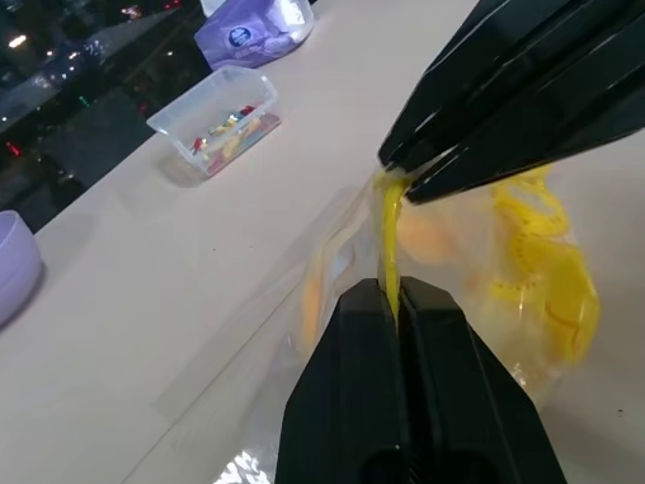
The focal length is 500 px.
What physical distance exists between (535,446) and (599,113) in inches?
2.20

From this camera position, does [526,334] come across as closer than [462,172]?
No

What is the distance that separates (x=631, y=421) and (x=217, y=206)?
310 millimetres

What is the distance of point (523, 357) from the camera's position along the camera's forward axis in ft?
0.526

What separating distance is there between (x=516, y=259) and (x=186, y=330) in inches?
7.73

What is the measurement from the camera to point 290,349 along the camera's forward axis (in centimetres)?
24.3

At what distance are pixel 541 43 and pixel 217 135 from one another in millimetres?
421

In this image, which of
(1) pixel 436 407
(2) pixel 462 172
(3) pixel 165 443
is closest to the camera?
(1) pixel 436 407

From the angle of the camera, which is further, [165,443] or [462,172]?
[165,443]

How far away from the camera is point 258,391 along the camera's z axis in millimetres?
232

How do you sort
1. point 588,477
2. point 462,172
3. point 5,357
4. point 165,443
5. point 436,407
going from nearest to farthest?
1. point 436,407
2. point 462,172
3. point 588,477
4. point 165,443
5. point 5,357

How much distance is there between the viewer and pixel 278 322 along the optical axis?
261mm

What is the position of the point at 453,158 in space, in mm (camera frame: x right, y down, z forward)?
(23, -14, 87)

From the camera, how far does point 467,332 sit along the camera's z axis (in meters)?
0.072

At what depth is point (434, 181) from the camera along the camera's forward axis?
89mm

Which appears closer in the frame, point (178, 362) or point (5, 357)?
point (178, 362)

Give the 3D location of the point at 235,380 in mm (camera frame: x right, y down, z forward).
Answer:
(-42, 68, 245)

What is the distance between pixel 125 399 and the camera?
0.271 metres

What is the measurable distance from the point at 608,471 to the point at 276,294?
177 millimetres

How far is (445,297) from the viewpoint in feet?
0.266

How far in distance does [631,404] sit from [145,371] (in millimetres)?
235

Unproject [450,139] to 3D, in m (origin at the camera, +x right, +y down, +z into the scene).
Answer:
(0.022, -0.018, 0.088)

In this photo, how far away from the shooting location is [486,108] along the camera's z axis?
8.8cm
